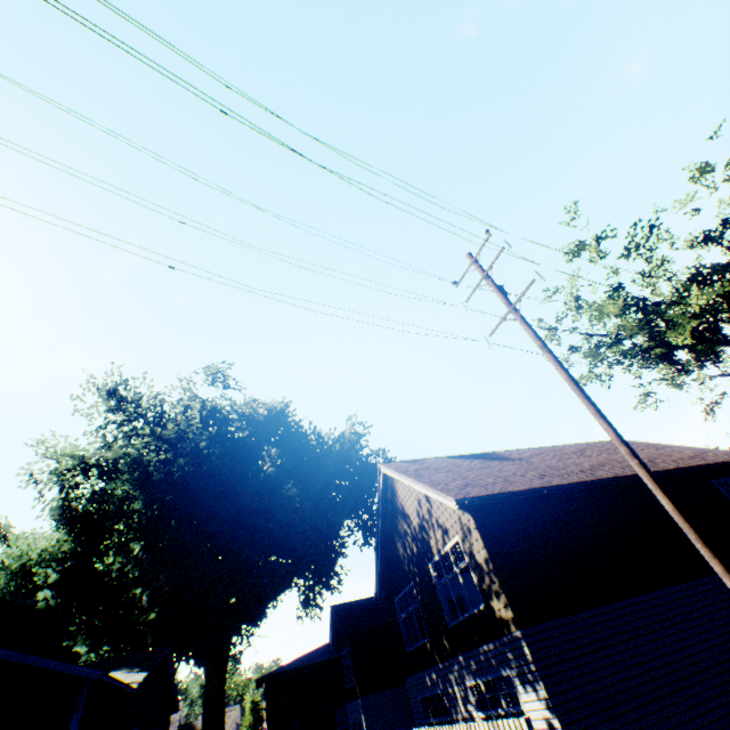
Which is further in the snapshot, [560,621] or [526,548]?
[526,548]

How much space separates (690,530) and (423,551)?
32.7ft

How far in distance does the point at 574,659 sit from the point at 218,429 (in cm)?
2806

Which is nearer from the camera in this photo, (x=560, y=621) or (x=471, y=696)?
(x=560, y=621)

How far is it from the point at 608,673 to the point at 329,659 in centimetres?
4340

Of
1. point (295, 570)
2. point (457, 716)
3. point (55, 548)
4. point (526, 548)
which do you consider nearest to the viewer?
point (526, 548)

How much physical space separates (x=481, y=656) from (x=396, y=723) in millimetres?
17719

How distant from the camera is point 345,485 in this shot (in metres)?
36.1

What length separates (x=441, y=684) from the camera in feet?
43.1

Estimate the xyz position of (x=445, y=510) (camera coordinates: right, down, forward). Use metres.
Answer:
(2.82, 5.10, 12.79)

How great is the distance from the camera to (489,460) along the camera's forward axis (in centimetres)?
1752

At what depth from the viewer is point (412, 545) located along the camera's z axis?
607 inches

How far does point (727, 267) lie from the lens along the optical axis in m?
21.5

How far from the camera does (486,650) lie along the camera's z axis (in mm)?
10648

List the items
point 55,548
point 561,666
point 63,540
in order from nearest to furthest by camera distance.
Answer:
point 561,666, point 55,548, point 63,540

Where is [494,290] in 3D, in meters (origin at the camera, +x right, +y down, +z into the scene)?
(3.87, -2.23, 10.90)

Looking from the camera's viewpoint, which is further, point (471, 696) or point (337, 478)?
point (337, 478)

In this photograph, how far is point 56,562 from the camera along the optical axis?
2242cm

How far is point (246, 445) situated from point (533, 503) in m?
26.7

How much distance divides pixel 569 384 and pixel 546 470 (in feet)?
26.0

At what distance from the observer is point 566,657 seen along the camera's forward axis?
9133mm

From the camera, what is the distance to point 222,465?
28.4 meters

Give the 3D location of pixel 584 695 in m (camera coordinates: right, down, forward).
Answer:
(5.21, 7.83, 8.66)
